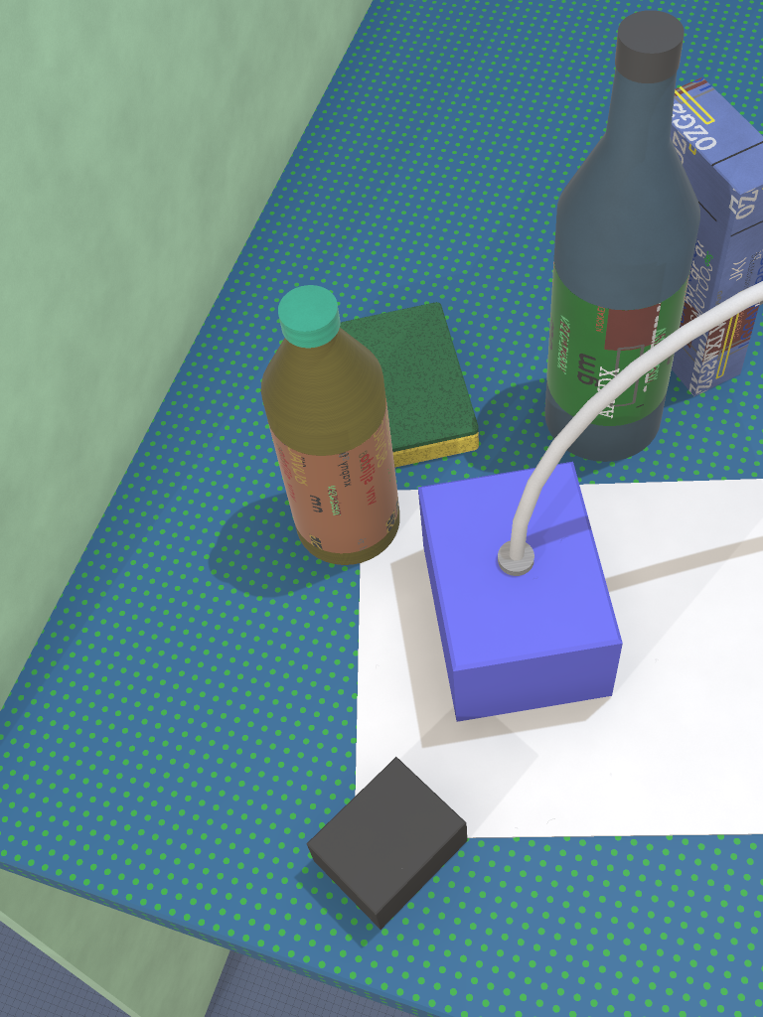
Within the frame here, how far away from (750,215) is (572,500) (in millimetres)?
186

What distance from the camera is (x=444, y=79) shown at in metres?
1.019

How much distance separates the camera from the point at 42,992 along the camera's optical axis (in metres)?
1.387

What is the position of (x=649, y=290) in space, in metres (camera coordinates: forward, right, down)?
(0.680, 0.143, -0.117)

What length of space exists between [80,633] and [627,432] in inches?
14.22

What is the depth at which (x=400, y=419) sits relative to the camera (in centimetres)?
81.9

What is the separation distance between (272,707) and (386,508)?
136 mm

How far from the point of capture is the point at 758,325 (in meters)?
0.867

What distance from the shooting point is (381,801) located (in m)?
0.677

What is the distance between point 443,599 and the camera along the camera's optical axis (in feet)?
2.269

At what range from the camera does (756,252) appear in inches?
29.04

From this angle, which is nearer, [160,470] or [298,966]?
[298,966]

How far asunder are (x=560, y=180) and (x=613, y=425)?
257 millimetres

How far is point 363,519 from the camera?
752 millimetres

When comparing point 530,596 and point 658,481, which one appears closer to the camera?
point 530,596

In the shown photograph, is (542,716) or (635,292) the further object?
(542,716)

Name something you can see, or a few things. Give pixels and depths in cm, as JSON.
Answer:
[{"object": "sponge", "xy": [419, 382], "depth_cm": 83.3}]

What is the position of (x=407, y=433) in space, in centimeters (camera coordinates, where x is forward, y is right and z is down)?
(81.3, 1.7, -4.8)
